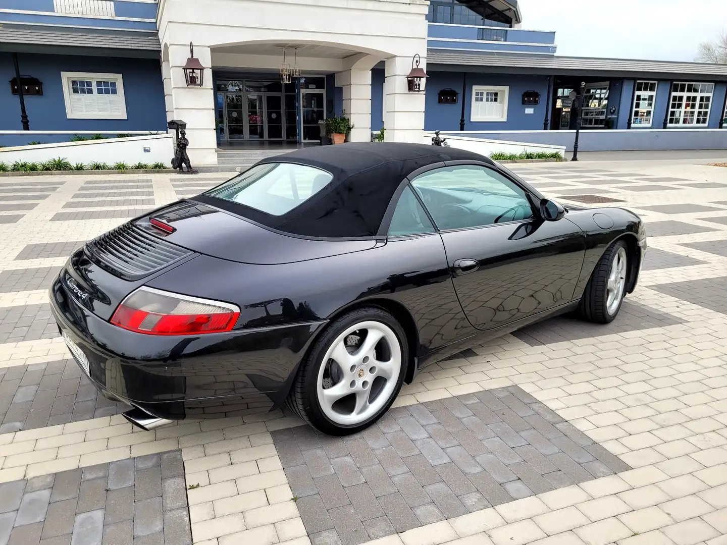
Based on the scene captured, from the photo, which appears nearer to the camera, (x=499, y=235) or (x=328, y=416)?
(x=328, y=416)

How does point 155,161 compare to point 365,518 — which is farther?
point 155,161

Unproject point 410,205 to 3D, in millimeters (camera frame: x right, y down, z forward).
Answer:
(279, -400, 3287)

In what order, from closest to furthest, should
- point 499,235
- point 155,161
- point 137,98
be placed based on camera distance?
point 499,235 → point 155,161 → point 137,98

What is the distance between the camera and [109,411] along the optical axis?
10.7ft

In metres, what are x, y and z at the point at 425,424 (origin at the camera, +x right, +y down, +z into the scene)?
(0.36, 0.88, 3.17)

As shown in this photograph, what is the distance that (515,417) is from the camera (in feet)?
10.7

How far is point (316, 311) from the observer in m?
2.68

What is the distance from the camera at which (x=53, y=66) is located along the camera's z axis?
798 inches

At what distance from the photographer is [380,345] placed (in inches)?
122

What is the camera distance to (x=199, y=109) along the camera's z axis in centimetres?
1620

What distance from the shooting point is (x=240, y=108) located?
83.0 ft

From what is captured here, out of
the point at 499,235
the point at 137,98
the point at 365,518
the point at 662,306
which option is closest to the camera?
the point at 365,518

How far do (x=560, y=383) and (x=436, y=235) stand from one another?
1.37m

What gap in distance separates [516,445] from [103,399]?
247cm

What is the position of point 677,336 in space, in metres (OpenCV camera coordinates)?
(2.59, 0.53, 4.52)

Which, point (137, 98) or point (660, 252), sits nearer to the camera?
point (660, 252)

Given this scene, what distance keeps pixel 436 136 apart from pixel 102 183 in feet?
33.8

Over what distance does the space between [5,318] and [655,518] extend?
4.98m

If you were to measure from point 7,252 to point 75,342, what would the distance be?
5.23 metres

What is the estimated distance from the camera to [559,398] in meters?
3.50

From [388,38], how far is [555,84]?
1597 centimetres

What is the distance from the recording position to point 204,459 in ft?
9.25
